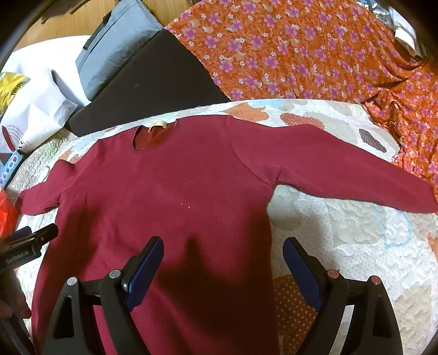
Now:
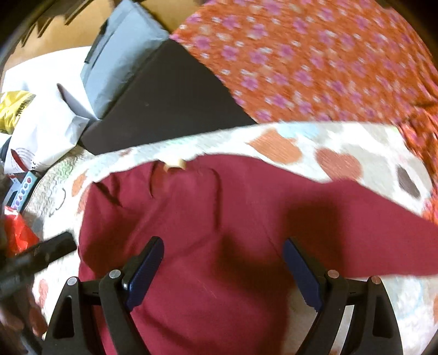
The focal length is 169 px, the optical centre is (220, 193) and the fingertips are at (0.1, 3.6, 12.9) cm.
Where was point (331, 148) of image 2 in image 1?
[295, 114]
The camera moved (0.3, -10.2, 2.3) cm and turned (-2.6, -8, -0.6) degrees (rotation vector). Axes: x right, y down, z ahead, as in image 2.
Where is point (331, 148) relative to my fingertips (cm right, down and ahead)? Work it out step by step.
Same point in image 1: (295, 114)
Lens distortion: too large to triangulate
Depth ≈ 25.4 cm
Right of the camera ≈ 20.4 cm
Down from the camera ≈ -8.2 cm
Offset = (right, down, depth) − fingertips = (20.4, -8.2, 25.4) − (0.1, 3.6, 12.9) = (20.3, -11.8, 12.5) cm
Between the fingers? no
